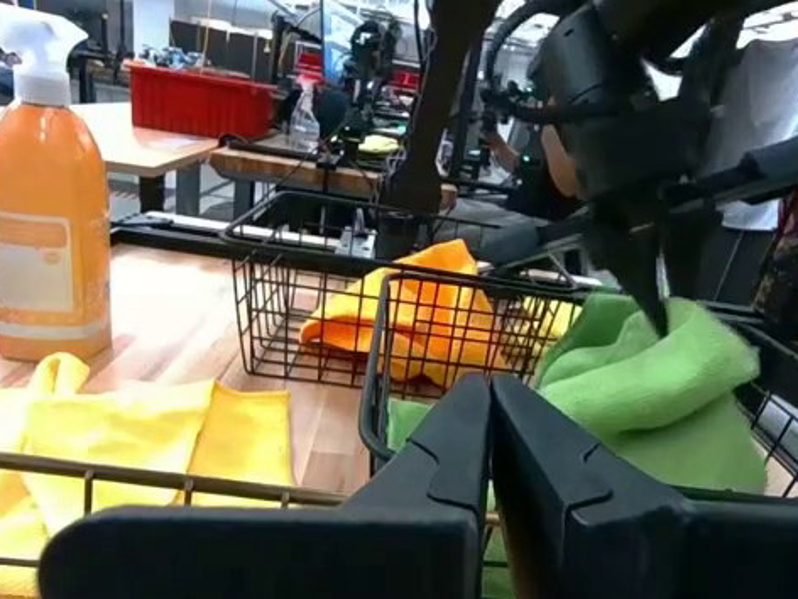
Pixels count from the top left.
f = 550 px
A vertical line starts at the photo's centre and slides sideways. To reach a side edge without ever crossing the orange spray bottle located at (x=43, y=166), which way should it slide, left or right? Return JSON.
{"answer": "right"}

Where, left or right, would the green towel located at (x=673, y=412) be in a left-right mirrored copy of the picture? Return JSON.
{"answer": "left"}

